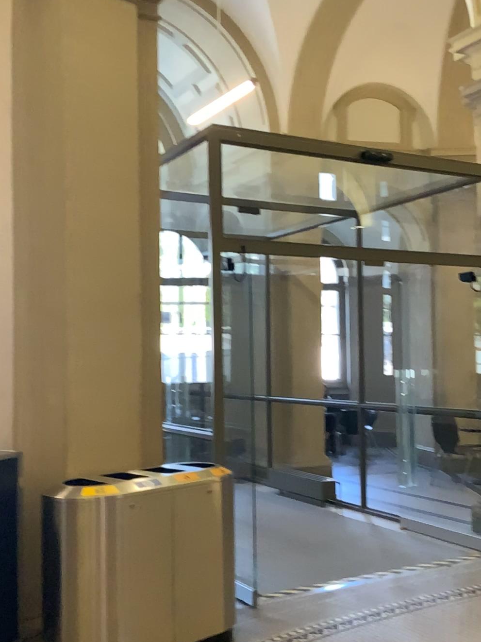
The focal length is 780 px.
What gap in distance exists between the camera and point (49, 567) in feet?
14.7

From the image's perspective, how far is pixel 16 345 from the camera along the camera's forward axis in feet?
14.8

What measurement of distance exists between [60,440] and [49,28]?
244 centimetres

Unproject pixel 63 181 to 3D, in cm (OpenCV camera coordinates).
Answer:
(-104, -82, 462)

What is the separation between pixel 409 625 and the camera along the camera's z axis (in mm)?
4674

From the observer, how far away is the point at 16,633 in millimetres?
4261

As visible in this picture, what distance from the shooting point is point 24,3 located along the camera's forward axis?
466 centimetres

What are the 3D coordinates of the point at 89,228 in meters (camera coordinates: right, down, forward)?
(-0.91, -0.56, 4.74)

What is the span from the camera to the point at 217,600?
4.56 metres

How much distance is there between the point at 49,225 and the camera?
455cm

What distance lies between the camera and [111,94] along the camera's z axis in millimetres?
4891

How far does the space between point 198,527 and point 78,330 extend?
1355 millimetres

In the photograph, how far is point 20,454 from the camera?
175 inches

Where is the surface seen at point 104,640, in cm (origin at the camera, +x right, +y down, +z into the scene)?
(-69, 163, 397)

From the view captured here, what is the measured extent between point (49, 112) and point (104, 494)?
7.34 feet
